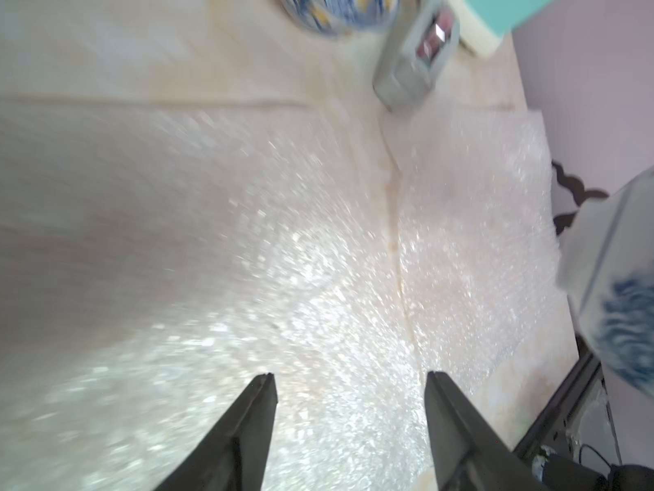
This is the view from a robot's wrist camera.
The bubble wrap at (480, 254), left or right of the fingertips, and how much? Measure in mm. No need to be exact. 168 to the right
How far must I push the gripper forward so the fingertips line up with the bubble wrap at (480, 254)? Measure in mm. No need to be exact. 235
